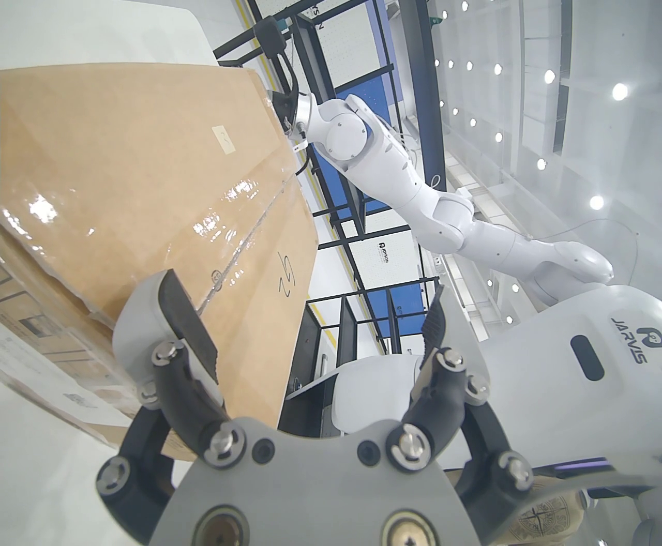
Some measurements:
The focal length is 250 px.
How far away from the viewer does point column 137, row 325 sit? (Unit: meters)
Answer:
0.077 m
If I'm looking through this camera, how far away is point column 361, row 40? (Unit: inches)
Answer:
85.1 in
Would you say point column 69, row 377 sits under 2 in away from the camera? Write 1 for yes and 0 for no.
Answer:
0
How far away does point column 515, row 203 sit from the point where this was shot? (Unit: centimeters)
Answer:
392.5 cm
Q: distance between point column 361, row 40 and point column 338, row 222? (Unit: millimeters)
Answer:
1946 mm
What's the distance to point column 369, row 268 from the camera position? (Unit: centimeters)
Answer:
381.8 cm
